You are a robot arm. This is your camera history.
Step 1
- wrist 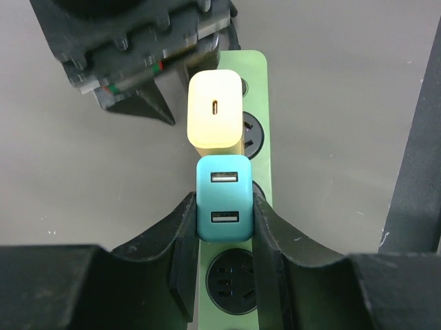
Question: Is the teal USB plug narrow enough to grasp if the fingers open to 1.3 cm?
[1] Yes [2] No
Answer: 2

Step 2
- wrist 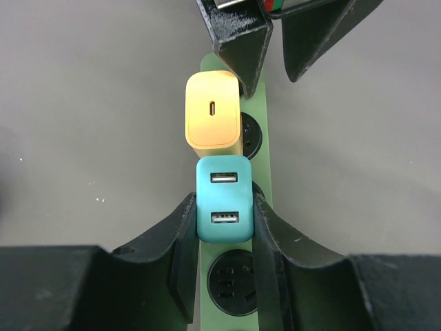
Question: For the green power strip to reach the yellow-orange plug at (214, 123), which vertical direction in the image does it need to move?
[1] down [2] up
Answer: 2

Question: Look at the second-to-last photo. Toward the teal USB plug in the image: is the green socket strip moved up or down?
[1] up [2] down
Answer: 2

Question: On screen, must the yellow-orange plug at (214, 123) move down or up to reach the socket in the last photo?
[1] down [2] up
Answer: 1

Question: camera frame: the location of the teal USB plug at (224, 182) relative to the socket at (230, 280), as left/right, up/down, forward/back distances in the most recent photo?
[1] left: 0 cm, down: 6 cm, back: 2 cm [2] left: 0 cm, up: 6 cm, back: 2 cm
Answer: 2

